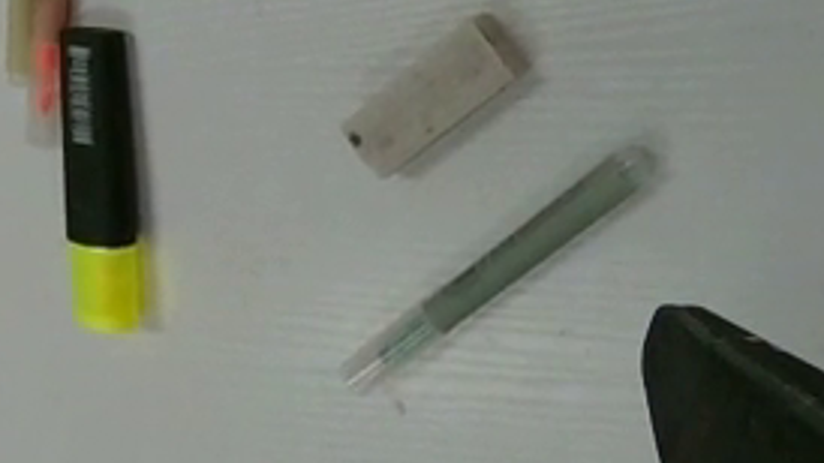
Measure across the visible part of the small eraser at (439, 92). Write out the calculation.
True size ≈ 5.5 cm
Endpoints: (361, 157), (507, 37)
Size in pixels = √((507 − 361)² + (157 − 37)²) = 189 px
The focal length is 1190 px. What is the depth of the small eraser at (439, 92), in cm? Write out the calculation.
Depth = focal length × true size ÷ size in pixels = 1190 × 5.5 ÷ 189 = 34.6 cm
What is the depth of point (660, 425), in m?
0.142
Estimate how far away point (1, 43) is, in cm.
42.0
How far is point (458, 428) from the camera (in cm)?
36.1
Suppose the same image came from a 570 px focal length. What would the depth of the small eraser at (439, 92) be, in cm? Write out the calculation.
Depth = focal length × true size ÷ size in pixels = 570 × 5.5 ÷ 189 = 16.6 cm
